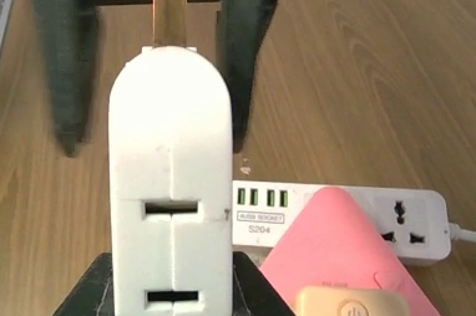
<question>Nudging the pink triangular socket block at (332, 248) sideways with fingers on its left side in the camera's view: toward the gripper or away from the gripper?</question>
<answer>away from the gripper</answer>
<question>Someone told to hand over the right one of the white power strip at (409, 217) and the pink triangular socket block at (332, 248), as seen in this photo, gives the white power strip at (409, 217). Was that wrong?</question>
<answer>no</answer>
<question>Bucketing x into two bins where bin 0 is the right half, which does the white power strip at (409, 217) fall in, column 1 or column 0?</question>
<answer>column 0</answer>
